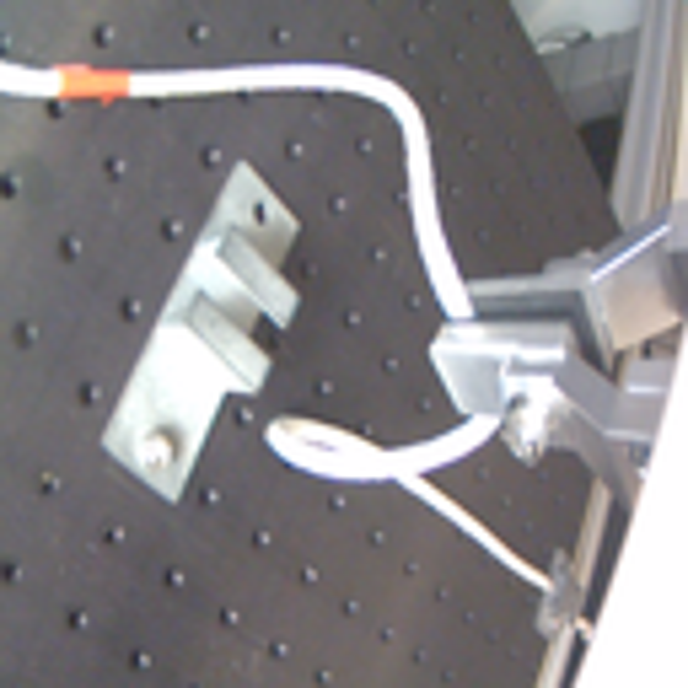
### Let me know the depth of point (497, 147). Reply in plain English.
Point (497, 147) appears at a camera distance of 11.3 in.

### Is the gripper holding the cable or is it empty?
Holding the cable

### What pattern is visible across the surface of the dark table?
A regular grid of holes

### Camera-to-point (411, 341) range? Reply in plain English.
The distance between the lens and point (411, 341) is 9.8 in.

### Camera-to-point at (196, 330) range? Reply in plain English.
Seen from the camera, the point at (196, 330) lies at a depth of 6.4 in.

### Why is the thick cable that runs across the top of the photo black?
The cable is not black; it is white.

